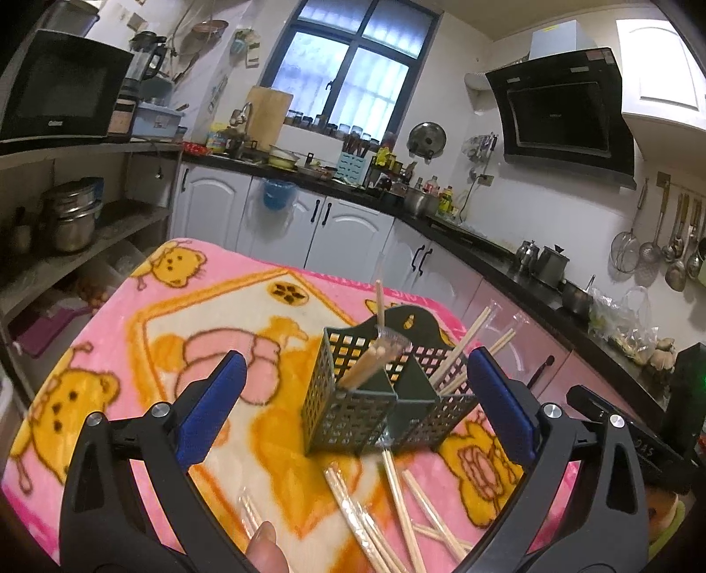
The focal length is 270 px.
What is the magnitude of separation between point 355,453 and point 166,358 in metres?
0.26

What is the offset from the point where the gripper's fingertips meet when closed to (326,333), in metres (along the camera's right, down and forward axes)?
(-0.025, 0.016, 0.127)

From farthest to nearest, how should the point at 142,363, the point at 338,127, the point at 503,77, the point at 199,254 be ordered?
the point at 338,127 → the point at 503,77 → the point at 199,254 → the point at 142,363

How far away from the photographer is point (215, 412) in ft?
0.26

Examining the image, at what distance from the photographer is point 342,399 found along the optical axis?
21.2 centimetres

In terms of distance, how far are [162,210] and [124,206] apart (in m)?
0.24

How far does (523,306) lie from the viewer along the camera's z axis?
0.60m

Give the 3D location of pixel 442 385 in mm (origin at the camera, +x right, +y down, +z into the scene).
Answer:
(112, 131, 309)

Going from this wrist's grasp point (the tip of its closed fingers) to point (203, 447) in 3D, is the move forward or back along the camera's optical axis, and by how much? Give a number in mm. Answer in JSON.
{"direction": "back", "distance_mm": 66}

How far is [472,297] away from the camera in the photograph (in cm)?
81.2

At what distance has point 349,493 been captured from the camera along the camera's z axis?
0.21 m

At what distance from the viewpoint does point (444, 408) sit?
0.25m

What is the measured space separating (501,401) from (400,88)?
2.38m

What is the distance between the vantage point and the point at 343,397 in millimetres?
211

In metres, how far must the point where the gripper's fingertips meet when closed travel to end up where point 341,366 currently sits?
0.17

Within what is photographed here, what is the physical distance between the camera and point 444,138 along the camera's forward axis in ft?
5.98

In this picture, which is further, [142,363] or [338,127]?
[338,127]

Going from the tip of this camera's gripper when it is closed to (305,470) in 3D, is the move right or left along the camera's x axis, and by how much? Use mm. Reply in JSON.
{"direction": "left", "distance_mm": 48}

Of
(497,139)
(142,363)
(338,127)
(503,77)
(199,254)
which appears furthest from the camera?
(338,127)

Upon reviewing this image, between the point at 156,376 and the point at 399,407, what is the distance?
279 millimetres

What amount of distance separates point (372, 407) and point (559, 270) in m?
1.12

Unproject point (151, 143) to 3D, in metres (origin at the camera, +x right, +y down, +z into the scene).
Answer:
(-0.855, -0.585, 0.806)

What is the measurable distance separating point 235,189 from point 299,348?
3.911 feet

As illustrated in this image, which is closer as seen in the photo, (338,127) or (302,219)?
(302,219)

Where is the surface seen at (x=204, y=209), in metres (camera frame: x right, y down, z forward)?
(-0.816, -0.391, 1.296)

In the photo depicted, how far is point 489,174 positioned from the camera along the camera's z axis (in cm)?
159.7
